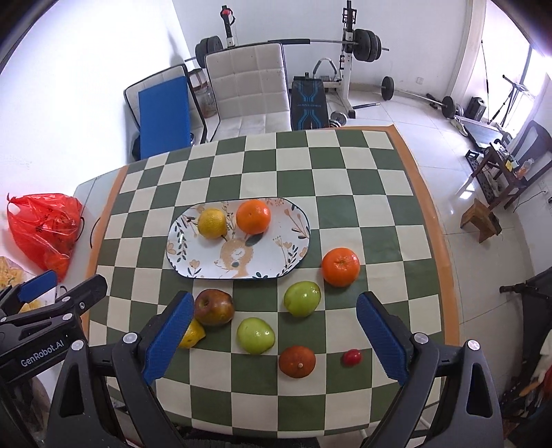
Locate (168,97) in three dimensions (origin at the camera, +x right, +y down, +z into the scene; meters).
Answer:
(-0.521, -0.674, 0.797)

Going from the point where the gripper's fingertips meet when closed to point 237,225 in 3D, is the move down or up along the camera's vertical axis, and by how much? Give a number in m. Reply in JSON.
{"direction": "up", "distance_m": 0.051}

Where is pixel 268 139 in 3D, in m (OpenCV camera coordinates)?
(-0.014, -0.242, 0.508)

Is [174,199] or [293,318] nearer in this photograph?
[293,318]

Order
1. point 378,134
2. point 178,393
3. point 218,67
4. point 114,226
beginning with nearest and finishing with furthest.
point 178,393 < point 114,226 < point 378,134 < point 218,67

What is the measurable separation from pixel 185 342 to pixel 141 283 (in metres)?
0.183

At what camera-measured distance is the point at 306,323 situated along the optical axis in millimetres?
321

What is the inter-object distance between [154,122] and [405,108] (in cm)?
230.8

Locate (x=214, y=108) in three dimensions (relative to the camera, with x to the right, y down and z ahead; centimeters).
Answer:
(-59.0, -124.0, 177.2)

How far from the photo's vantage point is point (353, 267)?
30.7cm

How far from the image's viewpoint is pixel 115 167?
2.712 feet

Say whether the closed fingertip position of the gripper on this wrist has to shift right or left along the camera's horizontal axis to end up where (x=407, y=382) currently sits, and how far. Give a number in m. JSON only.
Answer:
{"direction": "right", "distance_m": 0.042}

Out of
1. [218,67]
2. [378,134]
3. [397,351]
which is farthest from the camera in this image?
[218,67]

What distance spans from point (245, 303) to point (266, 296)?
0.125 feet

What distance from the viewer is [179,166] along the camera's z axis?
506mm

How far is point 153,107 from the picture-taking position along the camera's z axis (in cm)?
80.8

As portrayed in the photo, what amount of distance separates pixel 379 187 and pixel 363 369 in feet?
1.185

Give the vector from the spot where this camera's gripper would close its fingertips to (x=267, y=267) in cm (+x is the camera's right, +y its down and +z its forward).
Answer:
(-1.2, 2.0, 22.7)

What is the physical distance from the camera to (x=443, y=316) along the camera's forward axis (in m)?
0.284

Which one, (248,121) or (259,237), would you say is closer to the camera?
(259,237)

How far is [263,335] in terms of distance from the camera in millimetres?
282

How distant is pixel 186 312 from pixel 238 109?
115.7 centimetres

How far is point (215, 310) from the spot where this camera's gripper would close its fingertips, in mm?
201

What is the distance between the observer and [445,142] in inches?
55.67

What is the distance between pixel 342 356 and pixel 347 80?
209.1 cm

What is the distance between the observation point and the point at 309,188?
16.92 inches

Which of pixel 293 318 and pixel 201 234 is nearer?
pixel 293 318
